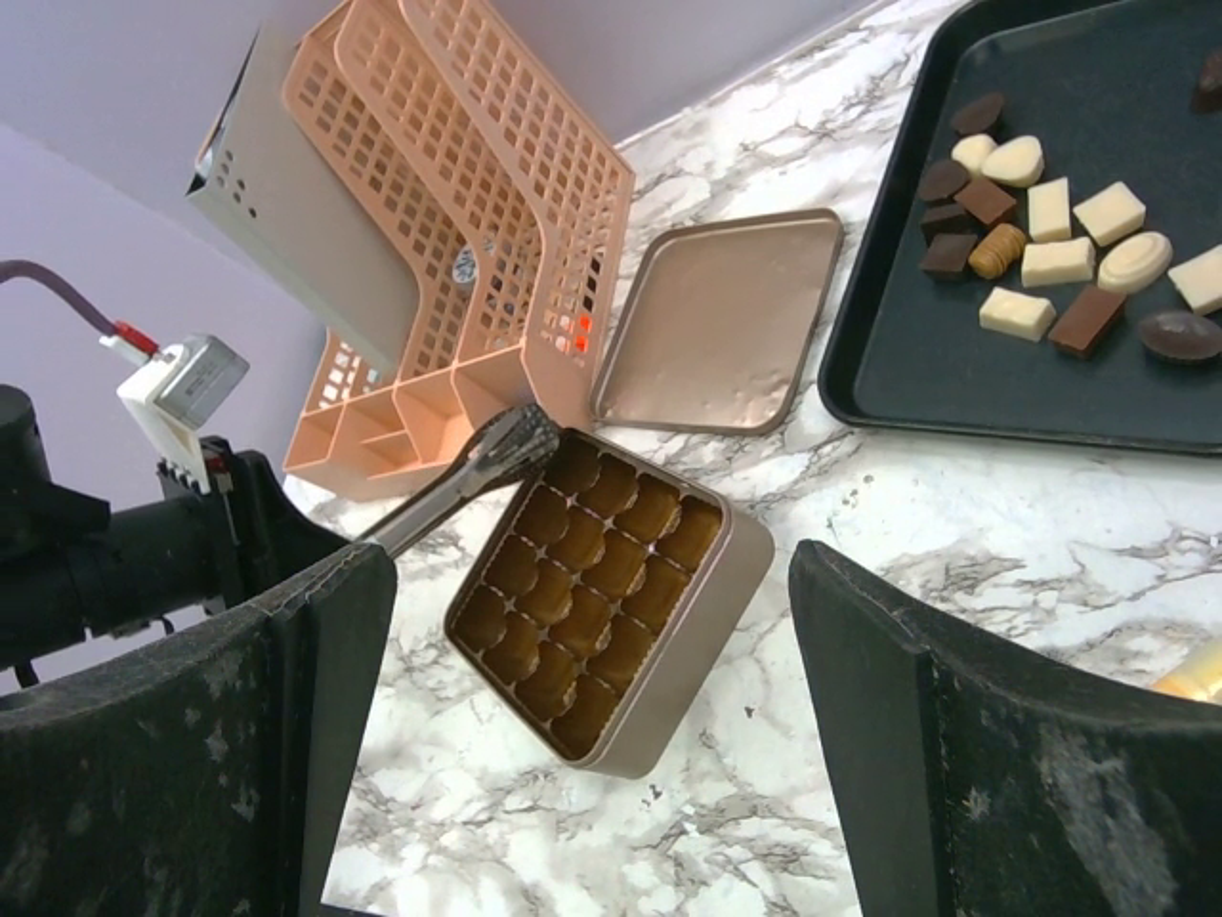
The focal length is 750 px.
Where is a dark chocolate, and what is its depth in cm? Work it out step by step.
Position in the image: (944, 180)
Edge pixels: (923, 201), (959, 165)
Apparent size = √((959 - 923)² + (201 - 165)²) = 51 px
True size ≈ 3.2 cm
Distance = focal length × true size / apparent size = 750 × 3.2 / 51 = 47.1 cm
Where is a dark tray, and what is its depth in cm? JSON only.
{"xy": [1096, 75], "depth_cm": 47.5}
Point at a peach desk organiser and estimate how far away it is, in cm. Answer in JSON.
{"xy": [422, 100], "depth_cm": 63.9}
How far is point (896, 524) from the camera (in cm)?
43.4
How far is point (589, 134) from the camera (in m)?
0.693
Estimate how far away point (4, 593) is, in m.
0.316
